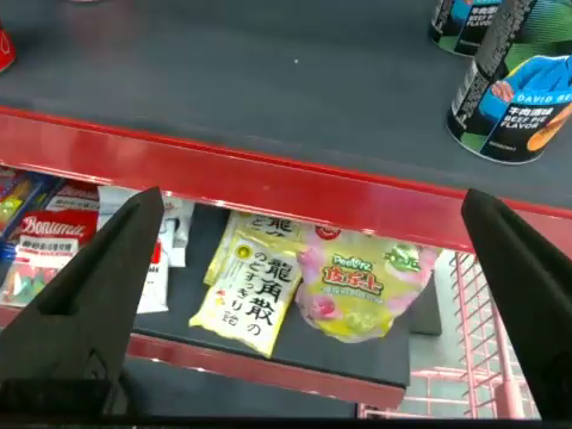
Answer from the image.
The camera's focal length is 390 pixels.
Q1. which one closer to camera, the surface at (439,33) or the surface at (176,341)?
A1. The surface at (439,33), I think.

Q2. which of the surface at (399,162) and the surface at (41,261) does the camera see from farther away
A2. The surface at (41,261) lies farther out.

Q3. How far is it from the surface at (41,261) over to the surface at (176,341)?
A3. 0.253 metres or so.

Q4. Depth to the surface at (135,406), please.
A4. About 0.884 metres.

Q5. Which is nearer to the camera, would you say: the surface at (356,185) or the surface at (509,404)?
A5. The surface at (356,185) is closer.

Q6. How long would a straight line from the surface at (399,162) to the surface at (356,185) be?
A6. I get 0.030 metres.

Q7. Estimate how far the surface at (439,33) lies from the surface at (135,406) in the physical scene.
A7. That's roughly 0.931 metres.

